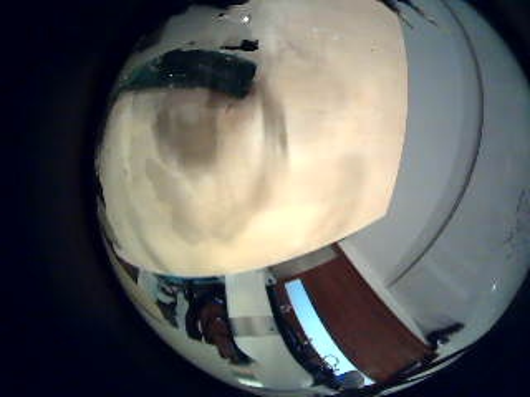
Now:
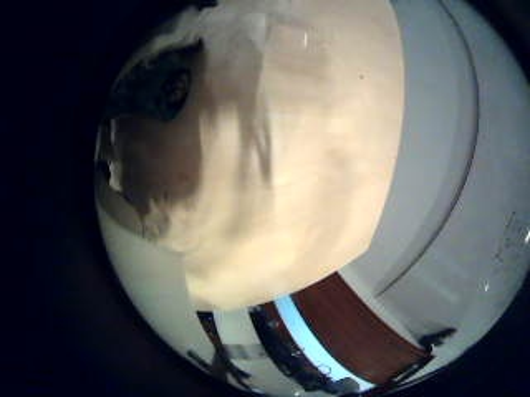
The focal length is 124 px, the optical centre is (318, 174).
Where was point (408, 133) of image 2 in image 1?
[419, 116]
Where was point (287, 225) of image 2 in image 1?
[320, 151]
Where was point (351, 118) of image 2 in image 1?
[366, 77]
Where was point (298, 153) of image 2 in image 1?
[332, 91]
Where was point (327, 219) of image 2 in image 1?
[350, 155]
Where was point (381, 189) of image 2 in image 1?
[394, 145]
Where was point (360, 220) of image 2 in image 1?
[377, 171]
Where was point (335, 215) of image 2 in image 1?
[357, 155]
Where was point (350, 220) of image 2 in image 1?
[369, 166]
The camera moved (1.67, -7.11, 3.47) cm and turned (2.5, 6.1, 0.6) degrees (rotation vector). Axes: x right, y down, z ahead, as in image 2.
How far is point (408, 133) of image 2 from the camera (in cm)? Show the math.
Same point in image 1: (419, 116)
Lens distortion: too large to triangulate
Estimated depth ≈ 49.9 cm
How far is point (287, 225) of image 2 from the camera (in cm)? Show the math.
Same point in image 1: (320, 151)
Lens distortion: small
Corrected for the turn = (320, 151) rotated by (-2.5, -6.1, -0.6) degrees = (307, 157)
Disparity in y = 157 − 225 = -68 px
Pixels from centre = 157 − 174 = -17 px
Depth = (focal length × move down − pixels from centre × move ahead) ÷ disparity = (124 × (-7.11) − (-17) × 3.47) ÷ (-68) = (-881.64 − (-58.99)) ÷ (-68) = -822.65 ÷ (-68) = 12.1 cm
